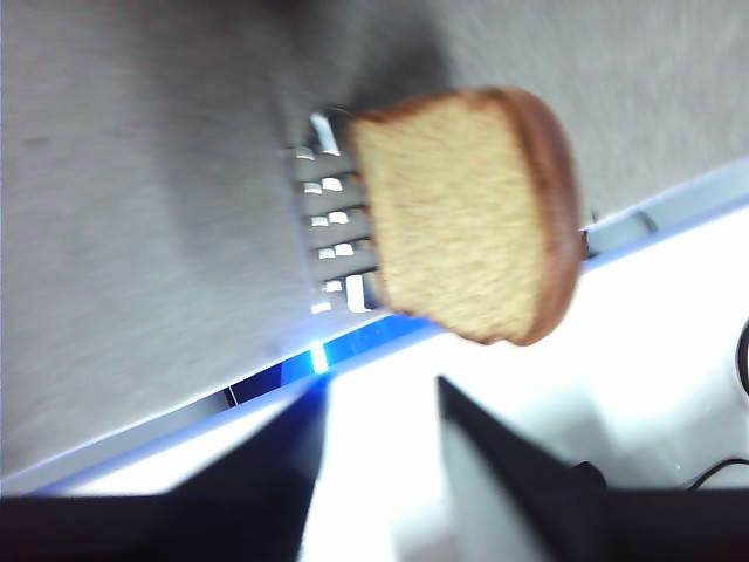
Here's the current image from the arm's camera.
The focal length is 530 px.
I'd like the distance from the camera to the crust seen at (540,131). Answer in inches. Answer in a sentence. The depth is 6.9 inches.
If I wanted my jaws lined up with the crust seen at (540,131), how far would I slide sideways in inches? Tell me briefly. Approximately 2.0 inches to the right.
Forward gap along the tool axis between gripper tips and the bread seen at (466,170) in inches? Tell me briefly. 3.7 inches forward.
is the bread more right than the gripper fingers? Yes.
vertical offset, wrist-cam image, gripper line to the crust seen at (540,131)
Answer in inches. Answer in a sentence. It's 2.2 inches up.
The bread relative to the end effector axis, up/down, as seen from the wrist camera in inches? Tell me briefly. 1.6 inches up.
